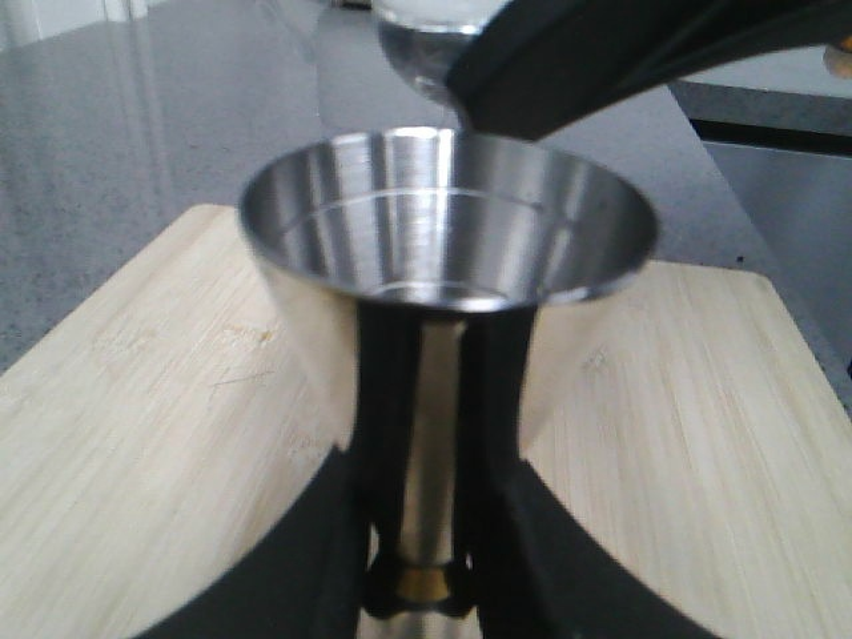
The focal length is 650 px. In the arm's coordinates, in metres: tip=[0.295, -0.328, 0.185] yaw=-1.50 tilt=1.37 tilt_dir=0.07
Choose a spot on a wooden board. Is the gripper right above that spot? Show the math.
Wooden board: pixel (164, 431)
Where the gripper would land: (424, 479)
Error right in the image ≈ -0.076 m
Error up in the image ≈ 0.067 m
Image right, in the arm's axes = (cos(yaw), sin(yaw)) = (cos(-1.50), sin(-1.50)) = (0.071, -0.997)
Image up, in the arm's axes = (-sin(yaw), cos(yaw)) = (0.997, 0.071)
Move = error right · image right + error up · image up = -0.076 · (0.071, -0.997) + 0.067 · (0.997, 0.071) = (0.061, 0.081) m
Target = tip + move = (0.295, -0.328) + (0.061, 0.081) = (0.356, -0.247) m
Distance to move = √(0.061² + 0.081²) = 0.101 m
Lined up (within 0.02 m)? 0.101 ≥ 0.02, so no
